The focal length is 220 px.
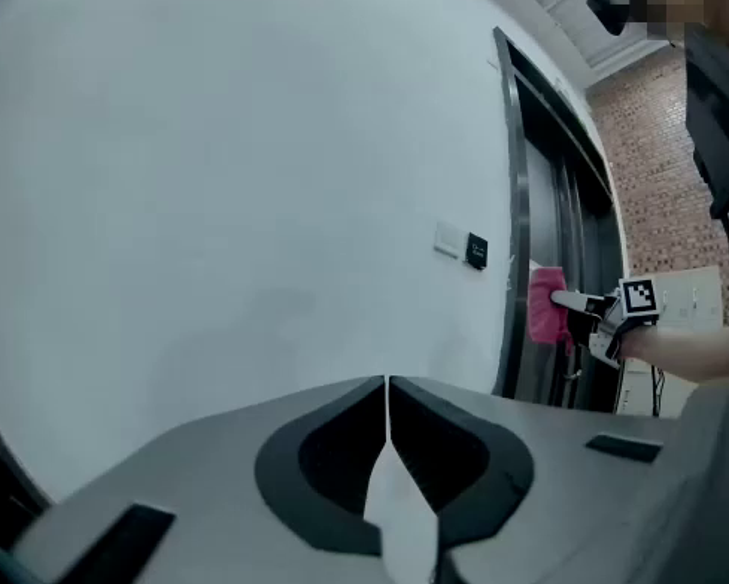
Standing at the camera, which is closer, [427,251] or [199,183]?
[199,183]

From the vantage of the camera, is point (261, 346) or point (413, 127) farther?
point (413, 127)

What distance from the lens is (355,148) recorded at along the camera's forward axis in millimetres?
455

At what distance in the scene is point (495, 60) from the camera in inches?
28.99

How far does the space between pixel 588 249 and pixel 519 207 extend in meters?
1.43

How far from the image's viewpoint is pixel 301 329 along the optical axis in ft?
1.38

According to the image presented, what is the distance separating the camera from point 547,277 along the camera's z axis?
348 mm

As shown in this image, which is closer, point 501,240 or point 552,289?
point 552,289

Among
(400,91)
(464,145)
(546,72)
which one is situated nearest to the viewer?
(400,91)

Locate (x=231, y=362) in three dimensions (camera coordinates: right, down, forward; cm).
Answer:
(-23.4, 13.0, 37.6)

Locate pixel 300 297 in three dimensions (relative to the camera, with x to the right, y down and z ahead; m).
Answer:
(-0.119, 0.011, 0.419)

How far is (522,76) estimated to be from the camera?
2.509ft

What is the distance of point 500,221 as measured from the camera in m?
0.62

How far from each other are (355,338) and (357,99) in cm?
58.7

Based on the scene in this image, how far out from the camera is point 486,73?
2.231ft

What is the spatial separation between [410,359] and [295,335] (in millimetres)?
250

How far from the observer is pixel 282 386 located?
1.325 feet

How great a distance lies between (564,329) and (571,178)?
180.5 cm

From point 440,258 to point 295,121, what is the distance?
0.47 meters

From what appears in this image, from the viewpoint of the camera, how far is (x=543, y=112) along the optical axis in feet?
2.86

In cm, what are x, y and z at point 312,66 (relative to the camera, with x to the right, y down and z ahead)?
(-15.7, -57.2, 40.5)

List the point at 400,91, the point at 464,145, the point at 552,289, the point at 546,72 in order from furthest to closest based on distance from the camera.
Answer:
the point at 546,72
the point at 464,145
the point at 400,91
the point at 552,289

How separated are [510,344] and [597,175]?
78.53 inches
